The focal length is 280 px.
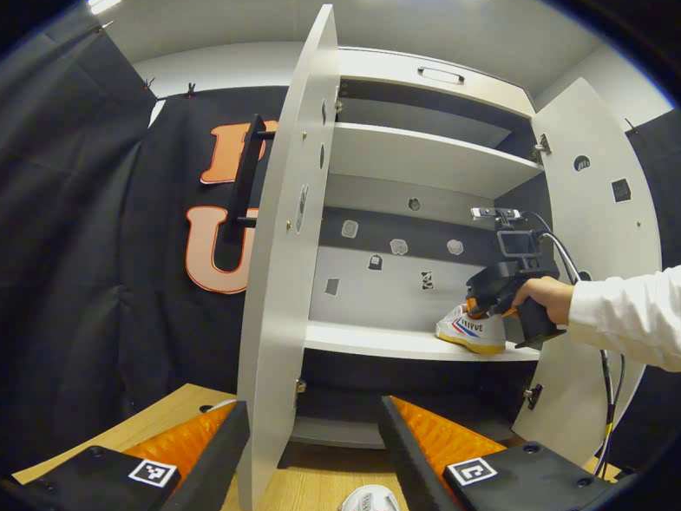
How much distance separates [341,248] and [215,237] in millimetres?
425

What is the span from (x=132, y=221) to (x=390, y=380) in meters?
1.007

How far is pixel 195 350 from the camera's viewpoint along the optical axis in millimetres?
815

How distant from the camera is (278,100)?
0.914m

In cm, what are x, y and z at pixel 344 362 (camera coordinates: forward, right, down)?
(66.9, 1.6, 31.1)

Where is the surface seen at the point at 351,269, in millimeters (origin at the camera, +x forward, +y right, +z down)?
(680, 28, 38)

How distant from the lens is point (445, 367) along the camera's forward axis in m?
0.668

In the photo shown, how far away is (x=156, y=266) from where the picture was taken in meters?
0.823

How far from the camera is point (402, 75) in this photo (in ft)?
1.411

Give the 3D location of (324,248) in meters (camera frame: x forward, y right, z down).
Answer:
(0.681, -0.038, -0.020)

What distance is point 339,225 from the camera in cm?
68.6

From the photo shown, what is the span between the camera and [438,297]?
678 millimetres

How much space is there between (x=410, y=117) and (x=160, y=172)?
85.7cm

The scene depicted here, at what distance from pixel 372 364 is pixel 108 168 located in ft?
3.700

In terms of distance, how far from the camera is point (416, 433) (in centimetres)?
9.8

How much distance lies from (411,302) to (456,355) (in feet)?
0.923

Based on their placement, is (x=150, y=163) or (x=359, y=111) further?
(x=150, y=163)

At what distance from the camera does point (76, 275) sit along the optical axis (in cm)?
57.5

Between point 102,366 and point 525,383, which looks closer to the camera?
point 525,383

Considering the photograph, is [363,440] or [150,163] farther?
[150,163]

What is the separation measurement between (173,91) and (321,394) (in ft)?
4.884
